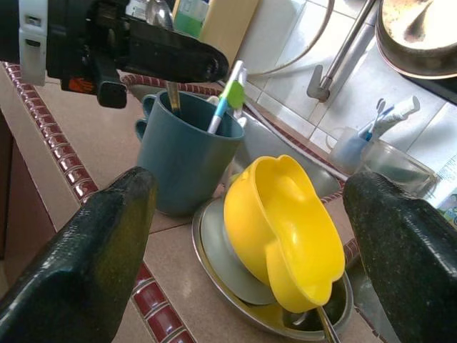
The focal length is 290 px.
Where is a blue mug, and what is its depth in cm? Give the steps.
Position in the image: (187, 161)
Endpoints: (143, 133), (221, 177)
Size in the image = √((221 - 143)² + (177 - 133)²) = 90 px
Actual size ≈ 7.8 cm
Distance = focal length · actual size / size in the image = 290 · 7.8 / 90 = 25.1 cm
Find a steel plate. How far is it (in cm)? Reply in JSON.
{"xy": [256, 313], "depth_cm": 20.2}
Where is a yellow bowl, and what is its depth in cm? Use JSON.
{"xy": [285, 232], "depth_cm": 26.1}
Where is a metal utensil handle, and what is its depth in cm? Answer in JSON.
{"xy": [174, 96], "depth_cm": 24.3}
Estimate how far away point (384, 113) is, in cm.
52.3
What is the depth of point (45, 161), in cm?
28.7
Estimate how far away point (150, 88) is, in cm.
58.7
